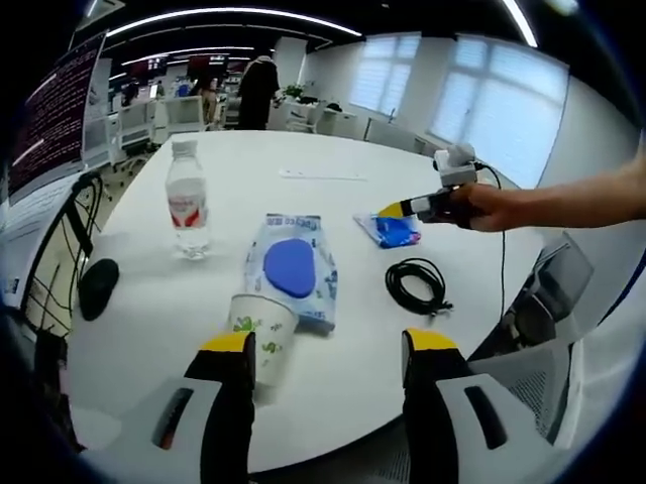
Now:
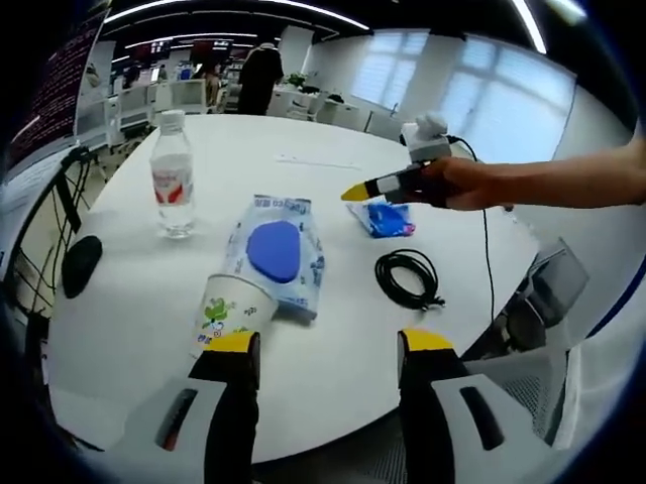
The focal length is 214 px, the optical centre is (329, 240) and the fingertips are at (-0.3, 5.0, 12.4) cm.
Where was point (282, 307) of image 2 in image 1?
[302, 321]
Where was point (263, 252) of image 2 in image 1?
[280, 269]
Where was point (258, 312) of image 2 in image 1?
[283, 327]
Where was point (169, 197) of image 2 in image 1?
[185, 221]
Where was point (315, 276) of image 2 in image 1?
[330, 290]
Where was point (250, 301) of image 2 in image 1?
[275, 318]
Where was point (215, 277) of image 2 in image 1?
[238, 297]
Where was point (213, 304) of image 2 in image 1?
[240, 322]
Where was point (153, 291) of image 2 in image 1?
[174, 312]
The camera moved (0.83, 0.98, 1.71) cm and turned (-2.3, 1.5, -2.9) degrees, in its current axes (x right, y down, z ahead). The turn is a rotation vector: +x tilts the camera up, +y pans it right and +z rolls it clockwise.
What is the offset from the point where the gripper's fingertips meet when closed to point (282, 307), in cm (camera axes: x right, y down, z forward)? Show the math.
In image 1: (302, 321)
Lens distortion: too large to triangulate
Depth ≈ 22.3 cm
Right of the camera ≈ -5.2 cm
Down from the camera ≈ 7.3 cm
Offset = (right, down, depth) - fingertips = (-5.2, 7.3, 22.3) - (-0.3, 5.0, 12.4) = (-4.9, 2.3, 9.9) cm
Between the fingers? no
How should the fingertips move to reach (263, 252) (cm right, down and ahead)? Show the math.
In image 1: (280, 269)
Lens distortion: small
Corrected for the turn = (280, 269) rotated by (2.3, -1.5, 2.9) degrees = (273, 258)
Disparity in x = 273 - 263 = 10 px
Pixels from centre = 273 - 329 = -56 px
Depth = (focal length × move right - pixels from centre × move ahead) / disparity = (214 × 0.83 - (-56) × 1.71) / 10 = (177.62 - (-95.76)) / 10 = 273.38 / 10 = 27.3 cm
Right of the camera ≈ -8.7 cm
Down from the camera ≈ 1.6 cm
Offset = (right, down, depth) - fingertips = (-8.7, 1.6, 27.3) - (-0.3, 5.0, 12.4) = (-8.4, -3.4, 14.9) cm
Between the fingers? no
